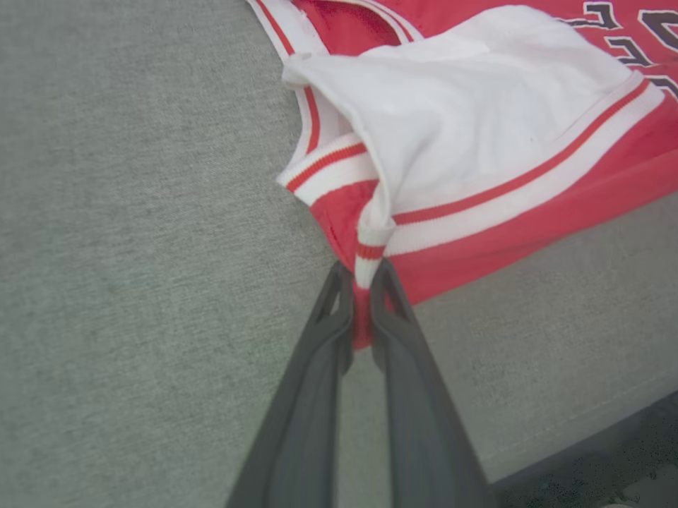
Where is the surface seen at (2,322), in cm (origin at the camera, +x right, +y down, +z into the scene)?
(-13.3, 2.7, 14.6)

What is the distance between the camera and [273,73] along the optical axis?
17.2 cm

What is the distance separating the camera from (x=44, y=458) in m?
0.137

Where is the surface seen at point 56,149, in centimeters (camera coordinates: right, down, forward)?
(-12.5, -4.7, 16.3)

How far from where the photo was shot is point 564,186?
0.450 feet

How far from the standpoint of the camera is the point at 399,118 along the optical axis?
117 mm

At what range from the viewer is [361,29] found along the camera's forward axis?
0.173 metres

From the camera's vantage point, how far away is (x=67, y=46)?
178mm

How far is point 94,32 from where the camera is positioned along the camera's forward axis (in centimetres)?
18.1

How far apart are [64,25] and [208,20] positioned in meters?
0.074

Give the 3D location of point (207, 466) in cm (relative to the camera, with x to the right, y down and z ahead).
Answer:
(-5.0, 8.0, 13.8)

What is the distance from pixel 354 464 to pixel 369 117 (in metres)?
0.131

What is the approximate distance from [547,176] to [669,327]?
10.7 cm

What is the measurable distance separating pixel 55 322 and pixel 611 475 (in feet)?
1.697

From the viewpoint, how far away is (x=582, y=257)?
0.510 feet

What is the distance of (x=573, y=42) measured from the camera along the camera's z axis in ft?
0.506

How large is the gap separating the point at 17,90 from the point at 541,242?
257 mm

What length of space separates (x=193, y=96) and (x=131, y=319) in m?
0.104
